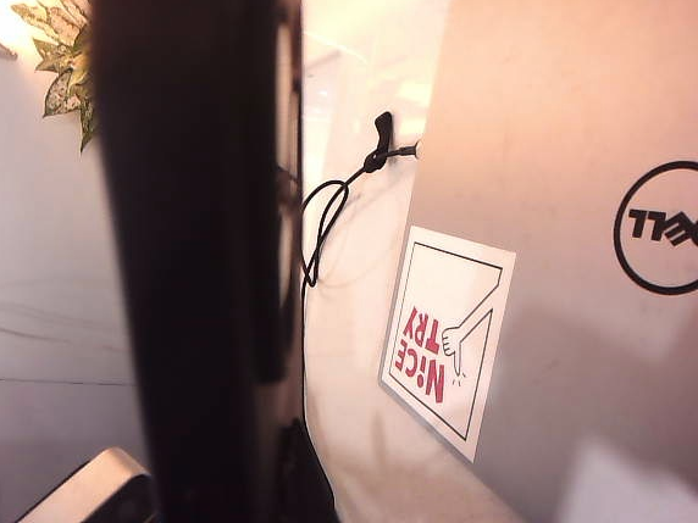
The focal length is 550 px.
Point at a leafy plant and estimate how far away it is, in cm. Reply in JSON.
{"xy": [68, 72], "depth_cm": 100.6}
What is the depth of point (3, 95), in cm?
97.8
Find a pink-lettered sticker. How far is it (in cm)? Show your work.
Position in the image: (443, 335)
Opposite edges: (425, 421), (462, 239)
Apparent size = sqrt((462 - 425)^2 + (421 - 239)^2) = 186 px
Real size ≈ 9.1 cm
Distance from the camera = focal length * real size / apparent size = 550 * 9.1 / 186 = 26.9 cm
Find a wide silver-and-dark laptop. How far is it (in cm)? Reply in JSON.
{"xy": [565, 120], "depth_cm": 21.1}
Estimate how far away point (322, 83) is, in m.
0.572
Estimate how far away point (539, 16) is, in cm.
23.3
